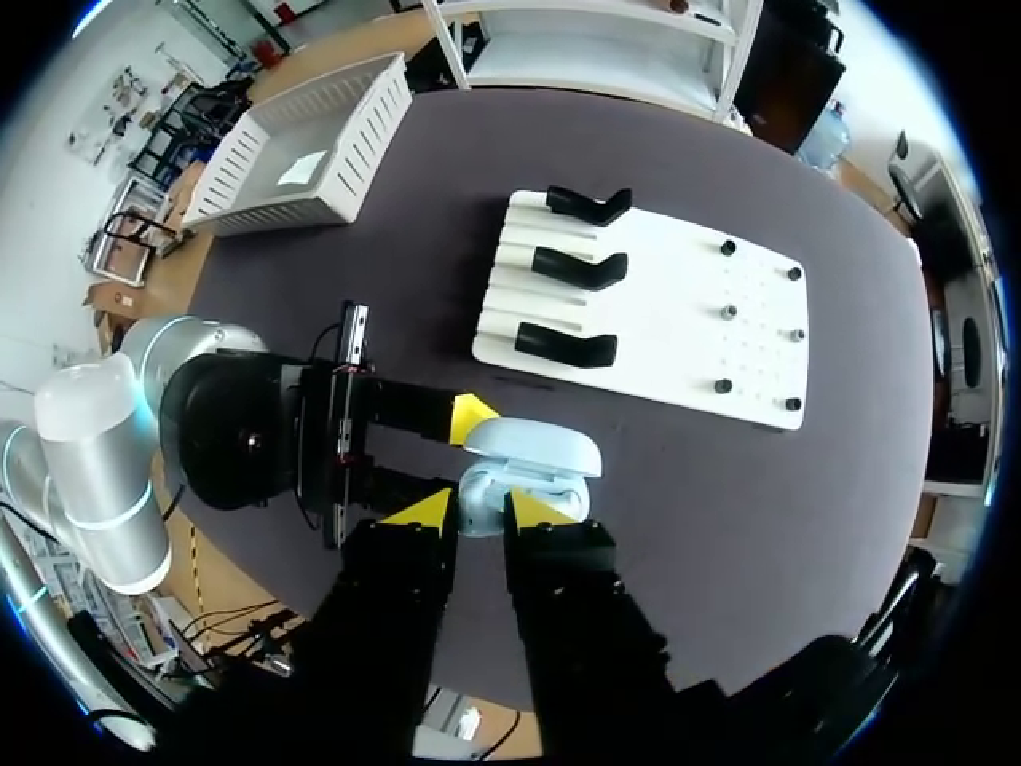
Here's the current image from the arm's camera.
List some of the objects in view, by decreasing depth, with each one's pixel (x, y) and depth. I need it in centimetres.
white plastic basket: [311, 153]; 35.9 cm
white paper: [303, 168]; 35.6 cm
black plastic handle: [560, 200]; 23.9 cm
black plastic handle: [547, 262]; 23.2 cm
black plastic handle: [532, 339]; 22.6 cm
white pegboard: [705, 319]; 22.6 cm

